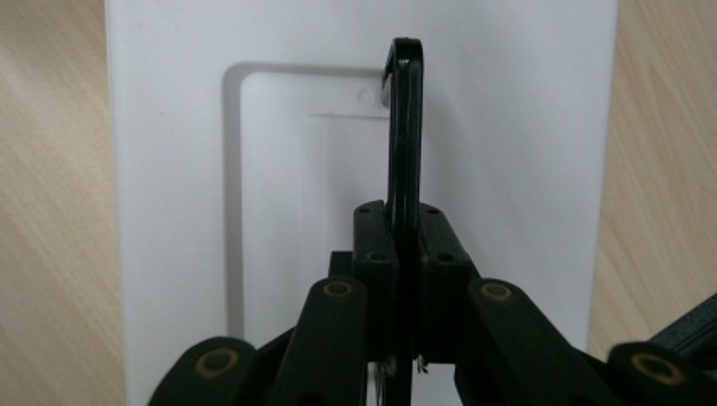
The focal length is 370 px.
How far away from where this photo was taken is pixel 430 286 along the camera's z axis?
0.074m

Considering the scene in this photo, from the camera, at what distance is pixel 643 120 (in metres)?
0.190

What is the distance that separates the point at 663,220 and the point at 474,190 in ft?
0.473

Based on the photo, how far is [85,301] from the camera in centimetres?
15.5

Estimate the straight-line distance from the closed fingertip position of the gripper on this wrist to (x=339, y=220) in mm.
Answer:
17

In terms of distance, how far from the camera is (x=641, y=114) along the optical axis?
18.9 cm

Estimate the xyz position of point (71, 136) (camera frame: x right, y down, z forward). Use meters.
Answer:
(-0.117, -0.027, 0.149)

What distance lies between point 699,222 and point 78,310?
12.22 inches

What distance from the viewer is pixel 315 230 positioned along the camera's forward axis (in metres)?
0.120

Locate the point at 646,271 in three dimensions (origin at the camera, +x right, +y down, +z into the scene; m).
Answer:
(0.156, 0.037, 0.197)

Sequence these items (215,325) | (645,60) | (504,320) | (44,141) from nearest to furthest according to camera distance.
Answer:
(504,320)
(215,325)
(44,141)
(645,60)

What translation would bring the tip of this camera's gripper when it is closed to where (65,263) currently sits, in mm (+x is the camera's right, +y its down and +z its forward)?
(-131, 19, 40)

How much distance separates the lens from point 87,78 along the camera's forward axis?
0.148 meters

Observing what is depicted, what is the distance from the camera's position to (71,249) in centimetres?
15.3

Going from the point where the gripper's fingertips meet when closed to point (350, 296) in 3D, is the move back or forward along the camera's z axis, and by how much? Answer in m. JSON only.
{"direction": "back", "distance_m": 0.043}

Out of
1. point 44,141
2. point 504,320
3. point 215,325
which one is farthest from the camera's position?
point 44,141

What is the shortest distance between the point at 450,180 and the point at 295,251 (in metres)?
0.057

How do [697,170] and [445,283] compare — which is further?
[697,170]

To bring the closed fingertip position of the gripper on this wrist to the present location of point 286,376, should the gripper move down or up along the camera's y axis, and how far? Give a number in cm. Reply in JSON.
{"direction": "down", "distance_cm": 1.8}

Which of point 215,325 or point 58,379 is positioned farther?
point 58,379

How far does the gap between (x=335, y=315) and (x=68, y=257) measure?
147 millimetres

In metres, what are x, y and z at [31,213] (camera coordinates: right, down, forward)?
(-0.134, 0.005, 0.149)

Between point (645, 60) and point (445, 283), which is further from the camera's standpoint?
point (645, 60)

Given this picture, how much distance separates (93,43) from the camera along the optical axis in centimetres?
14.8

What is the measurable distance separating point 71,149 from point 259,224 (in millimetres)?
97

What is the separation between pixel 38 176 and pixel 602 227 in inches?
10.34

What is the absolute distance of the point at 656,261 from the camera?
0.197m
